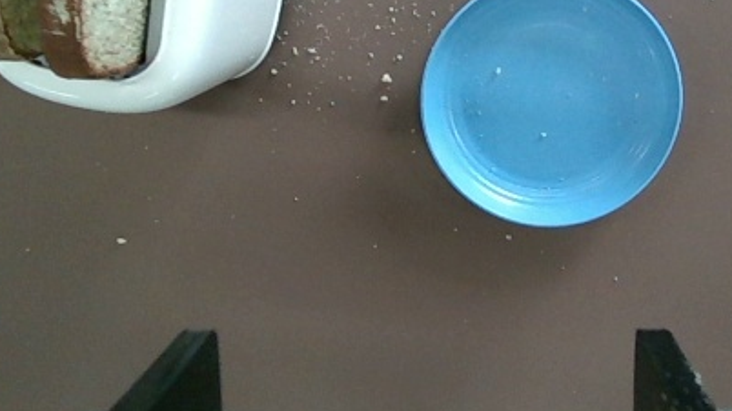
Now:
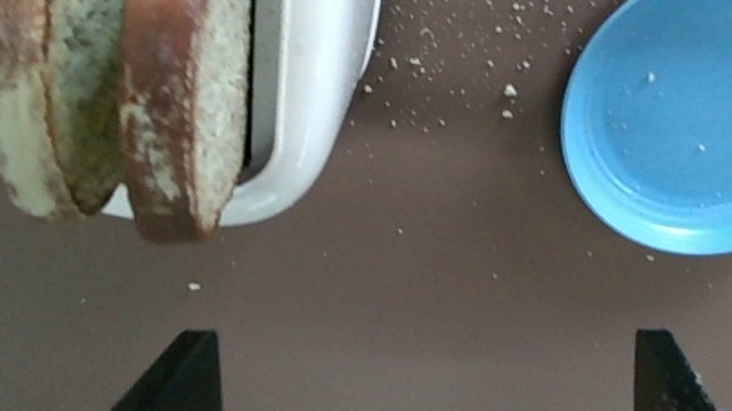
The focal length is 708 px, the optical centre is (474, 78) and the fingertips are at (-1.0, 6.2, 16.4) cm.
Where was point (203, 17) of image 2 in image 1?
out of view
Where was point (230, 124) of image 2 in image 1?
[125, 14]
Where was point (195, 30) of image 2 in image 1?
out of view
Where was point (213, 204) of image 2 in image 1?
[101, 55]
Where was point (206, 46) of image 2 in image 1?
out of view
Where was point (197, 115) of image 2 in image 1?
out of view
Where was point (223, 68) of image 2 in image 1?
out of view
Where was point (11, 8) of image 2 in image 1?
out of view
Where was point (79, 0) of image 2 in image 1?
out of view
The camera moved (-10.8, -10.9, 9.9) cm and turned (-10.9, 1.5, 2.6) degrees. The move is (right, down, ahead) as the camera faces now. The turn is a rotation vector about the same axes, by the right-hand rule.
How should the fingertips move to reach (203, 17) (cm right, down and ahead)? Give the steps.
Same point in image 1: out of view, so can't triangulate
Depth by eye ≈ 19.0 cm
Right of the camera = (x - centre x) × depth / focal length = (203 - 474) × 19.0 / 708 = -7.3 cm
Down from the camera = (y - centre y) × depth / focal length = (17 - 78) × 19.0 / 708 = -1.6 cm
From the fingertips = (right, down, depth) - fingertips = (-7.3, -1.6, 19.0) - (-1.0, 6.2, 16.4) = (-6.3, -7.8, 2.6) cm
Would closing now pinch that exact spot? no
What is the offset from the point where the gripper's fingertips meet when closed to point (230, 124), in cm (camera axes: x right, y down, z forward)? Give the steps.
Same point in image 1: (125, 14)
Lens distortion: small
With the camera's turn undone = (125, 14) rotated by (10.9, -1.5, -2.6) degrees = (83, -110)
Parallax in y = -110 - 124 = -234 px
Pixels from centre = -110 - 78 = -188 px
Depth = (focal length × move down - pixels from centre × move ahead) / parallax = (708 × (-10.9) - (-188) × 9.9) / (-234) = (-7717.2 - (-1861.2)) / (-234) = -5856 / (-234) = 25.0 cm
Right of the camera = (x - centre x) × depth / focal length = (230 - 474) × 25.0 / 708 = -8.6 cm
Down from the camera = (y - centre y) × depth / focal length = (124 - 78) × 25.0 / 708 = 1.6 cm
From the fingertips = (right, down, depth) - fingertips = (-8.6, 1.6, 25.0) - (-1.0, 6.2, 16.4) = (-7.6, -4.6, 8.6) cm
Would closing now pinch that exact spot? no
